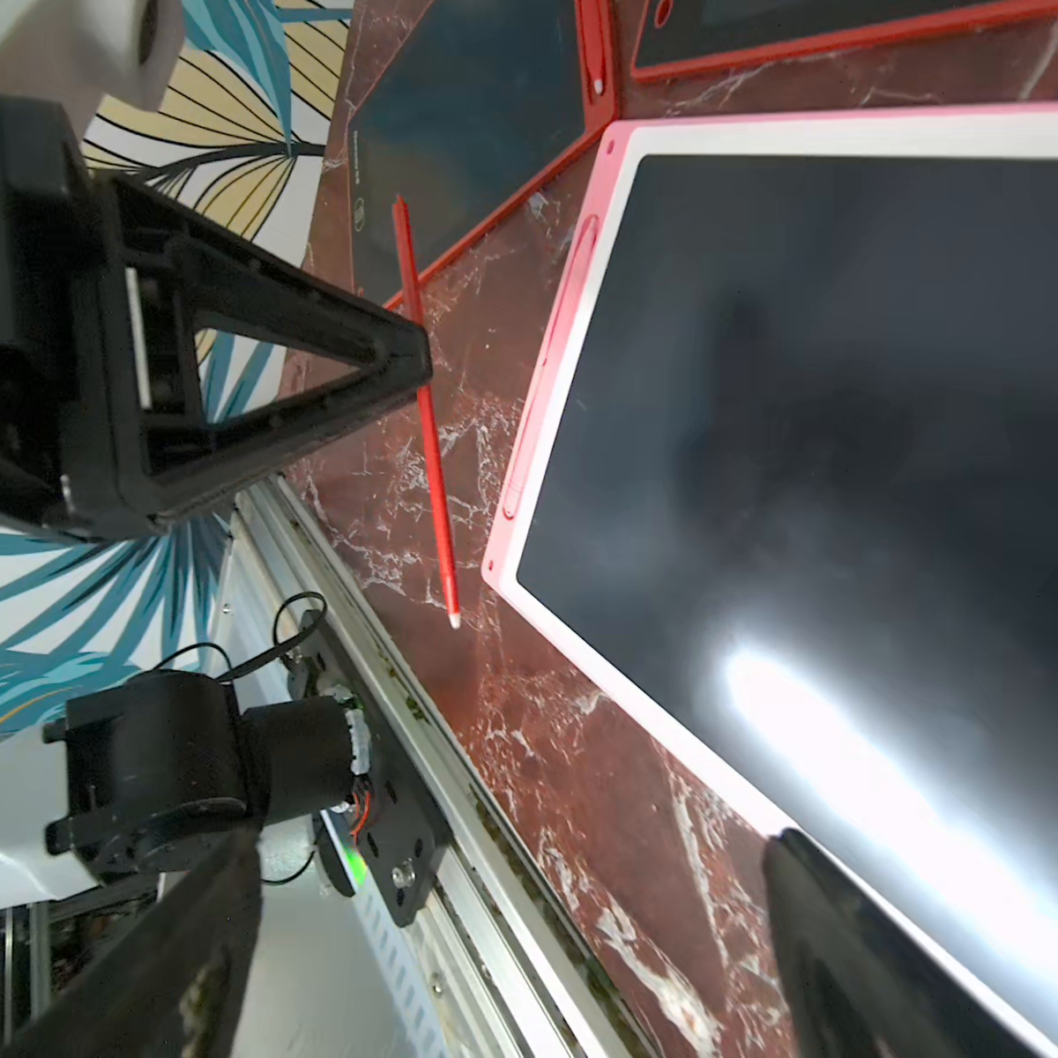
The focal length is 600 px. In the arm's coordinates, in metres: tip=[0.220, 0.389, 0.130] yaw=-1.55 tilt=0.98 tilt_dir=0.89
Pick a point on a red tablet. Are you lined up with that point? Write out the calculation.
Red tablet: at (490, 100)
Spot straight below the gripper: (814, 741)
Gap right in the image ≈ -0.138 m
Gap up in the image ≈ 0.261 m
Image right, in the arm's axes = (cos(yaw), sin(yaw)) = (cos(-1.55), sin(-1.55)) = (0.021, -1.000)
Image up, in the arm's axes = (-sin(yaw), cos(yaw)) = (1.000, 0.021)
Move = gap right × image right + gap up × image up = -0.138 × (0.021, -1.000) + 0.261 × (1.000, 0.021) = (0.258, 0.143) m
Goal = tip + move = (0.220, 0.389) + (0.258, 0.143) = (0.478, 0.532) m
Length of the move = √(0.258² + 0.143²) = 0.295 m
Lined up (within 0.02 m)? 0.295 ≥ 0.02, so no
